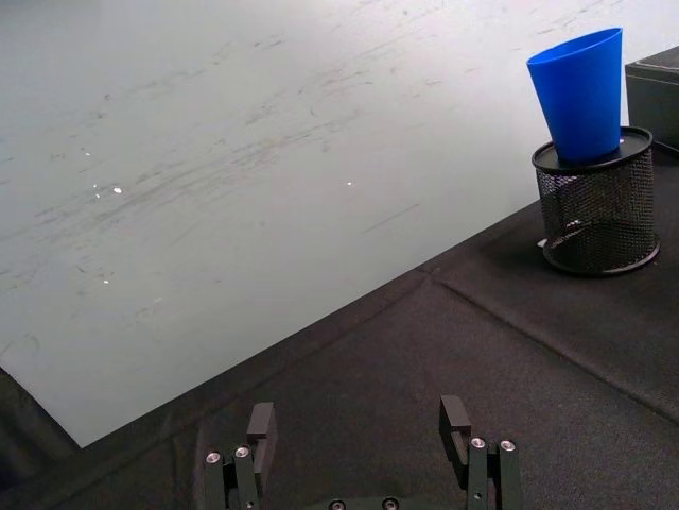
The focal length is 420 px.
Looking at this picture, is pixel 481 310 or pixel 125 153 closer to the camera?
pixel 481 310

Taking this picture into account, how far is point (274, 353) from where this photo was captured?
42.8cm

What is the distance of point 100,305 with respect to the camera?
65.2cm

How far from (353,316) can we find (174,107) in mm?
404

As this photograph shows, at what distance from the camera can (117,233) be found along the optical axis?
2.054 ft

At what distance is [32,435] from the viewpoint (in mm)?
624

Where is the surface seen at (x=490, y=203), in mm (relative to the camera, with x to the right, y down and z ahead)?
(291, -88, 813)

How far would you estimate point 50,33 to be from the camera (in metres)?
0.528

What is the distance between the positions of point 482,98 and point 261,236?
0.454 meters

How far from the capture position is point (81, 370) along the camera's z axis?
0.674 meters

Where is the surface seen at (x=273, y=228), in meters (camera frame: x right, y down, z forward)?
(-0.113, -0.033, 0.696)

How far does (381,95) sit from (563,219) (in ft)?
1.367

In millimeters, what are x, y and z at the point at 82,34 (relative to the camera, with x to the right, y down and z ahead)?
(-337, -278, 538)

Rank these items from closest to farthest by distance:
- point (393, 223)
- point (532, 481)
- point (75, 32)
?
point (532, 481) → point (75, 32) → point (393, 223)

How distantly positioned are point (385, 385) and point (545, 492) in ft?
0.445

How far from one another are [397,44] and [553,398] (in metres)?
0.579

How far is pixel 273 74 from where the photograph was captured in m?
0.621

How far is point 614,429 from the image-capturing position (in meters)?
0.234

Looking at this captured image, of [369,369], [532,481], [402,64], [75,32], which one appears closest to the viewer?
[532,481]

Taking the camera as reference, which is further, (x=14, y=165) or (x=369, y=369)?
(x=14, y=165)

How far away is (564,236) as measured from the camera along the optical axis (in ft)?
1.171

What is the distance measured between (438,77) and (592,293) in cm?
48.8

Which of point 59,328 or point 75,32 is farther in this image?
point 59,328
